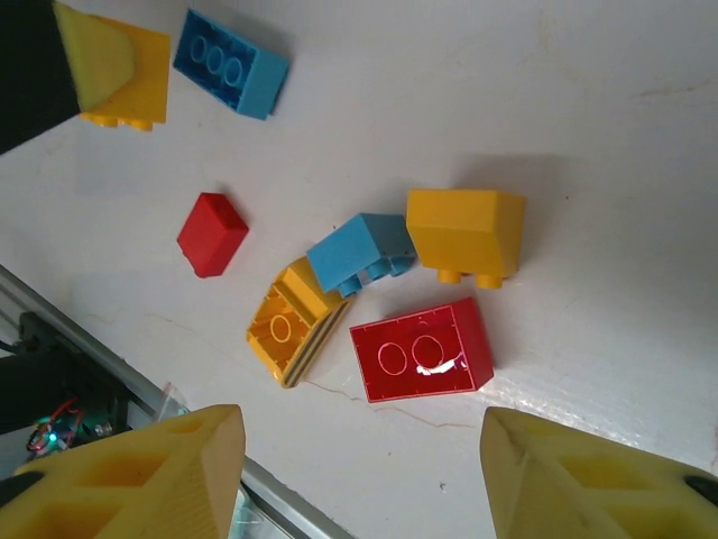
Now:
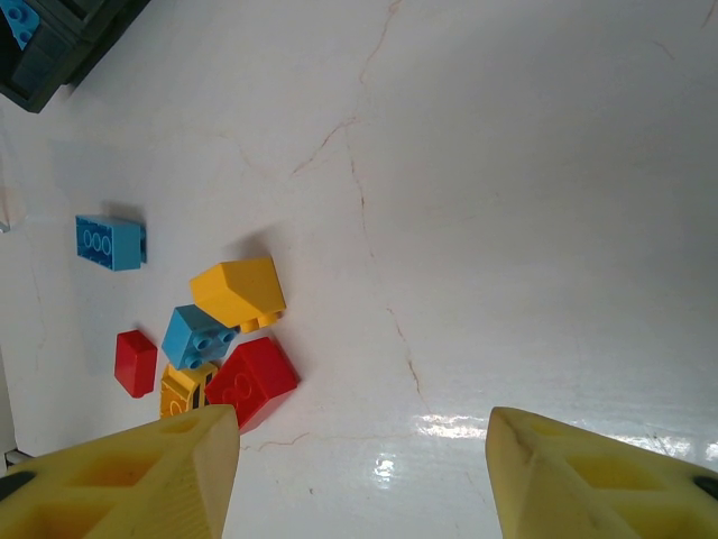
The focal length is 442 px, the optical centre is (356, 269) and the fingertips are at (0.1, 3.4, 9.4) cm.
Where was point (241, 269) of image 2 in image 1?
[509, 209]
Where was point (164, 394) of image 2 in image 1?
[269, 301]
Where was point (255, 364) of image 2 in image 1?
[463, 336]
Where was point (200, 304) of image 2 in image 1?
[413, 228]
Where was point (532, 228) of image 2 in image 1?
out of view
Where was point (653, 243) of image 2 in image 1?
out of view
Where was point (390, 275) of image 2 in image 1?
out of view
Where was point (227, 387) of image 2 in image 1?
[392, 342]
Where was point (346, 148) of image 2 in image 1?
out of view
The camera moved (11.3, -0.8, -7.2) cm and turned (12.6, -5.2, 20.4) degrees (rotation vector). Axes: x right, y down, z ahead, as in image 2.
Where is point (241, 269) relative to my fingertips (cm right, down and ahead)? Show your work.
Match in image 1: (509, 209)
Lens distortion: small
With the camera's turn undone = (509, 209) rotated by (-12.6, 5.2, -20.4) degrees = (537, 247)
Shift in x = 537 − 241 = 296 px
Pixels from centre = 537 − 356 = 181 px
Depth = (focal length × move right − pixels from centre × move ahead) ÷ shift = (442 × 11.3 − 181 × (-7.2)) ÷ 296 = (4994.6 − (-1303.2)) ÷ 296 = 6297.8 ÷ 296 = 21.3 cm
Right of the camera = (x − centre x) × depth ÷ focal length = (241 − 356) × 21.3 ÷ 442 = -5.5 cm
Down from the camera = (y − centre y) × depth ÷ focal length = (269 − 269) × 21.3 ÷ 442 = 0.0 cm
From the fingertips = (right, down, depth) − fingertips = (-5.5, 0.0, 21.3) − (0.1, 3.4, 9.4) = (-5.6, -3.4, 11.9) cm
Between the fingers? no
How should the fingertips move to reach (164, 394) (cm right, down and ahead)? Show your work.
Match in image 1: (269, 301)
Lens distortion: small
With the camera's turn undone = (269, 301) rotated by (-12.6, 5.2, -20.4) degrees = (341, 422)
Shift in x = 341 − 164 = 177 px
Pixels from centre = 341 − 356 = -15 px
Depth = (focal length × move right − pixels from centre × move ahead) ÷ shift = (442 × 11.3 − (-15) × (-7.2)) ÷ 177 = (4994.6 − 108) ÷ 177 = 4886.6 ÷ 177 = 27.6 cm
Right of the camera = (x − centre x) × depth ÷ focal length = (164 − 356) × 27.6 ÷ 442 = -12.0 cm
Down from the camera = (y − centre y) × depth ÷ focal length = (394 − 269) × 27.6 ÷ 442 = 7.8 cm
From the fingertips = (right, down, depth) − fingertips = (-12.0, 7.8, 27.6) − (0.1, 3.4, 9.4) = (-12.1, 4.4, 18.2) cm
Between the fingers? no
